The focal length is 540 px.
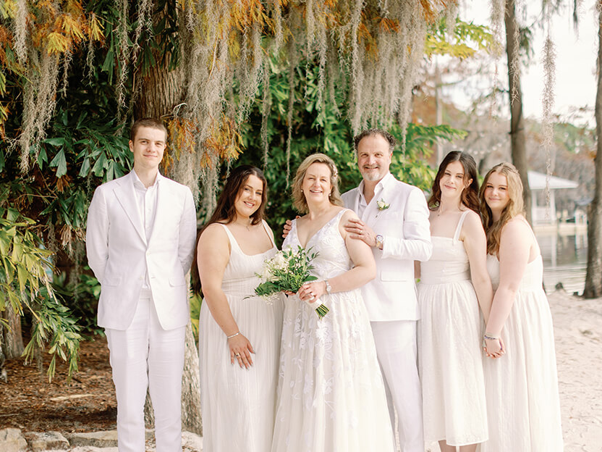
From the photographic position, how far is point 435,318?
3.02 meters

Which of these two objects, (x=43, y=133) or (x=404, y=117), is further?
(x=404, y=117)

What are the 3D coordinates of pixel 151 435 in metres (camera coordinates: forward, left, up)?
(4.01, 1.11, -1.56)

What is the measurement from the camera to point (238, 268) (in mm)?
2899

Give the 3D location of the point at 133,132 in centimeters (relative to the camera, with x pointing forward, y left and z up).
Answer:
(295, 92, 51)

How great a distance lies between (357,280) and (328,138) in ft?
10.7

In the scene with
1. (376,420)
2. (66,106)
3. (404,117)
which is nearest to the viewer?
(376,420)

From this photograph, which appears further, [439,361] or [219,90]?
[219,90]

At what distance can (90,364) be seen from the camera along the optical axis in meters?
5.73

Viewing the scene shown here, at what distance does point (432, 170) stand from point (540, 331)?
360cm

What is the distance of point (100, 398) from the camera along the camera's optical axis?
4.85 m

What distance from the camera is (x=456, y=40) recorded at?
6725 mm

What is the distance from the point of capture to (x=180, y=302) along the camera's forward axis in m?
3.00

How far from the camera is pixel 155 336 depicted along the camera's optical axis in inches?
116

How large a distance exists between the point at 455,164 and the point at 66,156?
2738mm

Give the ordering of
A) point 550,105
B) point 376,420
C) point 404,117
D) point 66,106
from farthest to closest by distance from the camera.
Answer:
point 404,117 > point 66,106 > point 550,105 > point 376,420

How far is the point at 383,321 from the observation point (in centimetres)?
297

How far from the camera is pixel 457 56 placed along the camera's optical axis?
6717 mm

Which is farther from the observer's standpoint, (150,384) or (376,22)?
(376,22)

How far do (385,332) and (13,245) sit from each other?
2334mm

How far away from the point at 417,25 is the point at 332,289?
91.0 inches

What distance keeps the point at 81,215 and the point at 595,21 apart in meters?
3.68

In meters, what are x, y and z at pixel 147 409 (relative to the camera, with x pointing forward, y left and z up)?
(4.19, 1.20, -1.43)
